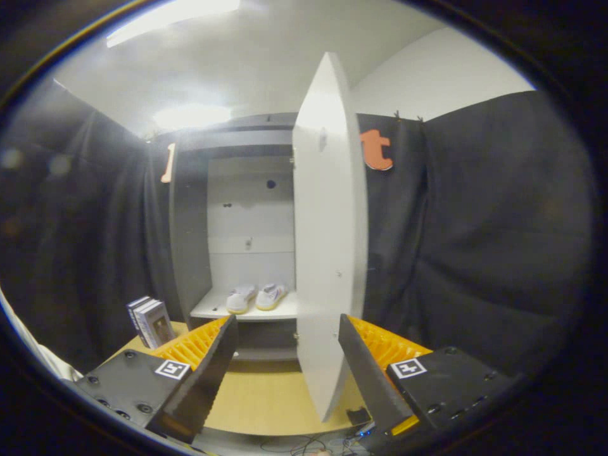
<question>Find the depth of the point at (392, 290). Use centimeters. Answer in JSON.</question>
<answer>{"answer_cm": 100.5}</answer>
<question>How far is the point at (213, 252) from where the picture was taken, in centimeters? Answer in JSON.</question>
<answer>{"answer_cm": 76.6}</answer>
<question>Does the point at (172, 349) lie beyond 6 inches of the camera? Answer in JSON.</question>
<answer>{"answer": false}</answer>
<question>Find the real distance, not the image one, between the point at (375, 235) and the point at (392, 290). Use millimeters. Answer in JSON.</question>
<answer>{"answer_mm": 368}</answer>
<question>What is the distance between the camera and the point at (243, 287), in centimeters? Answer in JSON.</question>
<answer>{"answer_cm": 70.2}</answer>
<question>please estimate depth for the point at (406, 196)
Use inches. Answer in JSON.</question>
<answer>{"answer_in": 36.8}</answer>
